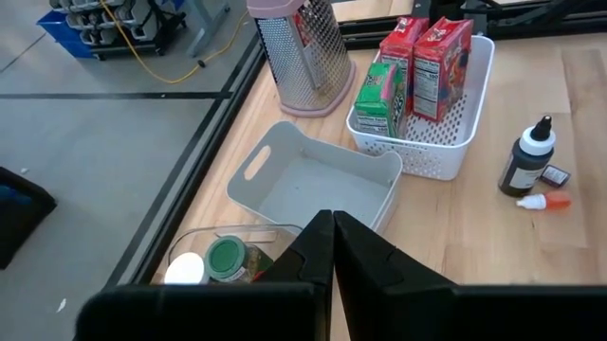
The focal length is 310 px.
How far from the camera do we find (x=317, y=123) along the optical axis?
1.744ft

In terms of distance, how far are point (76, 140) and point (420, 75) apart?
2.777 metres

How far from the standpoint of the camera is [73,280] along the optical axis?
5.298 ft

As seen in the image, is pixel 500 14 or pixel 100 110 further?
pixel 100 110

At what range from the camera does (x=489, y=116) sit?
437 mm

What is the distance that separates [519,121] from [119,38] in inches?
130.58

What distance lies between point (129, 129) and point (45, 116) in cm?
115.1

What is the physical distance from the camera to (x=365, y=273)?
0.214 feet

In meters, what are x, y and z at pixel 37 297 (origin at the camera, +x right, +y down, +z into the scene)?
(-1.427, 0.663, 1.615)

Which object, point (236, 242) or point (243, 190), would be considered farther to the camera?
point (243, 190)

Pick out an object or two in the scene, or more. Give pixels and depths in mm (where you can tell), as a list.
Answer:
- white perforated basket (416,162): 374 mm
- green-lidded jar (226,258): 305 mm
- clear bin (194,243)

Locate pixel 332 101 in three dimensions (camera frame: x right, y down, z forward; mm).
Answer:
(46, -125, 535)

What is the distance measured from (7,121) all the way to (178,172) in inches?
92.02

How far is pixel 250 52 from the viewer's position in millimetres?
2404

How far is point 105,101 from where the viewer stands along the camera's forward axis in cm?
259.6

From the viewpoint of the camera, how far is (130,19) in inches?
99.53

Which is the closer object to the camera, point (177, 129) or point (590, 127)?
point (590, 127)

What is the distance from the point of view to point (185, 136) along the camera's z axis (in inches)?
80.05
